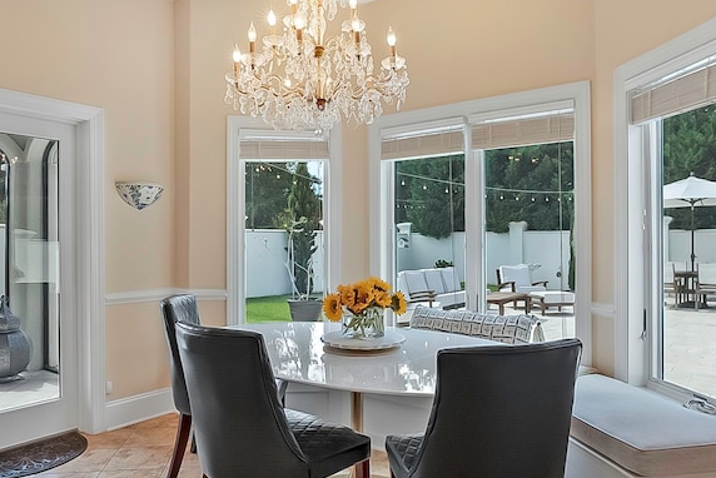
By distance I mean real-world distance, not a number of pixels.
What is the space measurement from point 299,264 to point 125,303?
1250mm

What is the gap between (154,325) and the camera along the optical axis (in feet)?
12.9

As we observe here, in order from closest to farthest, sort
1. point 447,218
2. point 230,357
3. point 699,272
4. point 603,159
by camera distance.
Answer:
point 230,357, point 699,272, point 603,159, point 447,218

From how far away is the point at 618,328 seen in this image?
2.93 meters

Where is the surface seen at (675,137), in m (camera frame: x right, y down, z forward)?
(1.53, -0.49, 2.68)

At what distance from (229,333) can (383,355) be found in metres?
0.79

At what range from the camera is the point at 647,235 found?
288 cm

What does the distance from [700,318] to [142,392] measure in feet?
11.2

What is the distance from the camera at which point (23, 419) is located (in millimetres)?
3332

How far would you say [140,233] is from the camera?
3.85 m

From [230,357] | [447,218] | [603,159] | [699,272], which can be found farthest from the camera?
[447,218]

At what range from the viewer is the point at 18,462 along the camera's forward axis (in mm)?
3097

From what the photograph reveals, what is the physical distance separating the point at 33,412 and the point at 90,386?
13.4 inches

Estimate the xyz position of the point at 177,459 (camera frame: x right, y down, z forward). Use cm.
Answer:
(-93, 114, 287)

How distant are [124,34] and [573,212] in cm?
316

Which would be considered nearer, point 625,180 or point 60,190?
point 625,180

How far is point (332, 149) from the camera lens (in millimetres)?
4115

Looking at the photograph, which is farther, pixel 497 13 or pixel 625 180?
pixel 497 13

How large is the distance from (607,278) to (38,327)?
3417 mm

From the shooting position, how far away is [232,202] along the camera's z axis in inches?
159

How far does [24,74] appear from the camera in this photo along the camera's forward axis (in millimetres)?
3203

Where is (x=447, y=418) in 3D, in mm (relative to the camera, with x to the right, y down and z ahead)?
(261, 523, 1628)

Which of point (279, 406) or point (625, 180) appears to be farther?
point (625, 180)
